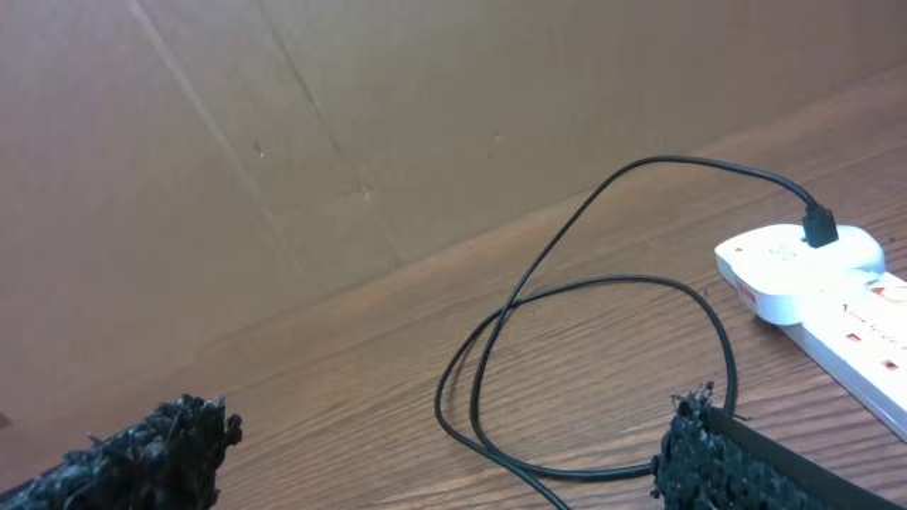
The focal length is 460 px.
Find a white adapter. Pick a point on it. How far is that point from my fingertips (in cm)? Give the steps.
Where the fingertips would meet: pixel (448, 422), depth ≈ 9.5 cm
White adapter: pixel (824, 291), depth ≈ 25.8 cm
Ahead = object depth − fingertip depth = 25.8 − 9.5 = 16.3 cm
Right of the fingertips ≈ 21.3 cm
Down from the fingertips ≈ -1.3 cm
Total distance = √(ahead² + right² + down²) = √(16.3² + 21.3² + (-1.3)²) = 26.9 cm
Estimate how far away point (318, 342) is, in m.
0.58
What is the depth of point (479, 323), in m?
0.46
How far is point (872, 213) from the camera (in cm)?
35.3
